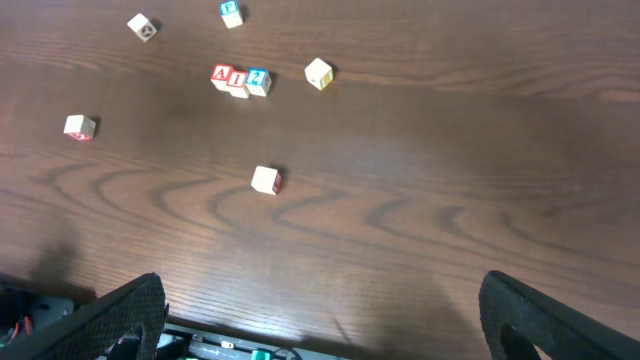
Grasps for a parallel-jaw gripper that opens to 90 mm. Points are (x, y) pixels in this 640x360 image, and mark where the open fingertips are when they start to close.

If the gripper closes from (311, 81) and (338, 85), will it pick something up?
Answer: No

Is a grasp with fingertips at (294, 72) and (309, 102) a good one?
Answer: No

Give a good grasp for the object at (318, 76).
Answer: [[303, 68], [337, 87]]

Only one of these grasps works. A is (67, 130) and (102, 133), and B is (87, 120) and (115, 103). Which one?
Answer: A

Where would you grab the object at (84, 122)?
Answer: [[71, 140], [100, 123]]

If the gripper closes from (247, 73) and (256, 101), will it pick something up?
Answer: Yes

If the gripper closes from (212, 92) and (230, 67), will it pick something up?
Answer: Yes

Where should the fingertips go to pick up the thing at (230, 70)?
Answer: [[228, 105], [238, 63]]

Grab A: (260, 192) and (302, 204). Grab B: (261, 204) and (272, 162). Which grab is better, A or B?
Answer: B

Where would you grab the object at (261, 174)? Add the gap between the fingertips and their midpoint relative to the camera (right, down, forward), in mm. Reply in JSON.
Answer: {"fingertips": [[247, 181], [291, 184]], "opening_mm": 67, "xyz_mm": [-70, 7, 473]}

